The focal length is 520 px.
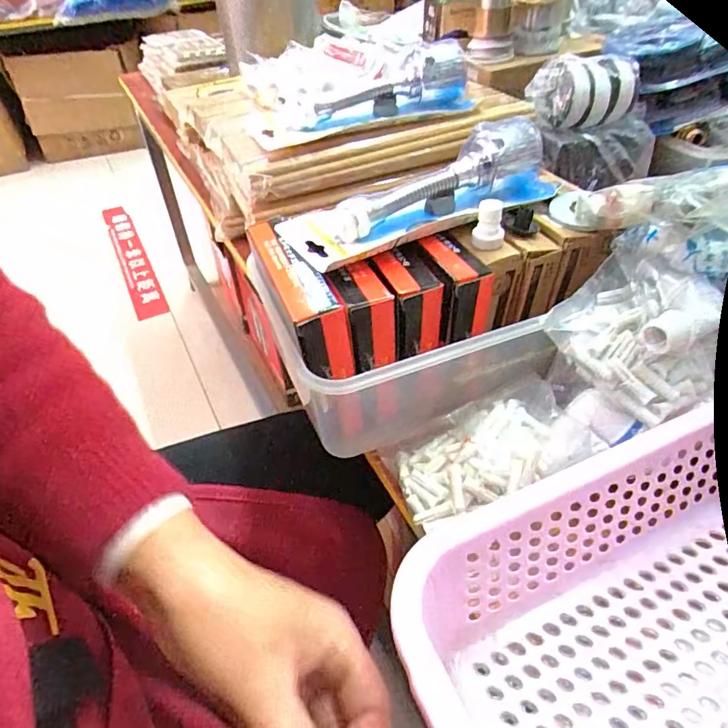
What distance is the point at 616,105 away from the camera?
53.0cm

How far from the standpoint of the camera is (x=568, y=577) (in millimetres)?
299

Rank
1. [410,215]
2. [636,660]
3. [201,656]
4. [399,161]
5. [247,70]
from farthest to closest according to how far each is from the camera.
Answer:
[247,70] → [399,161] → [410,215] → [636,660] → [201,656]

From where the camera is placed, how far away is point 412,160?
0.47 meters

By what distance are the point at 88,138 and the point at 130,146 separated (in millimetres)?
150

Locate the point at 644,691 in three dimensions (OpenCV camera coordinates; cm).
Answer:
(14.1, 16.5, 26.2)

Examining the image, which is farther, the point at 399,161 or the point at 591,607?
the point at 399,161

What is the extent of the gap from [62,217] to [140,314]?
0.73m

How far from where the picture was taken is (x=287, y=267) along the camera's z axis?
13.68 inches

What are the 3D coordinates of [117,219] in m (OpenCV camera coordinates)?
(-0.771, -0.454, 1.631)

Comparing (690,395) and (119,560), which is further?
(690,395)

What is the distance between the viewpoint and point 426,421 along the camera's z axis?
14.80 inches

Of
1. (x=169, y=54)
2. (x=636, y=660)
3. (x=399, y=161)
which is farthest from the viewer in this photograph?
(x=169, y=54)

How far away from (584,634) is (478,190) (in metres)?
0.31

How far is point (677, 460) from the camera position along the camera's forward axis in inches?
11.70

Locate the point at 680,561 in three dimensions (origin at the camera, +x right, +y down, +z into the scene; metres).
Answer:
(0.189, 0.118, 0.312)

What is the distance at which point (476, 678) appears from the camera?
26.9 cm

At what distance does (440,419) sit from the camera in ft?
1.23

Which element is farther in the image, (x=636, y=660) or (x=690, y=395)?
(x=690, y=395)

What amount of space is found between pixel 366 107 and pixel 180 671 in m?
0.49

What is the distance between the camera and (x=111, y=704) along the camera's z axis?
29.6 centimetres

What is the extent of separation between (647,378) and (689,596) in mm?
126

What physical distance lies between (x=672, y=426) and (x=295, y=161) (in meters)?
0.34
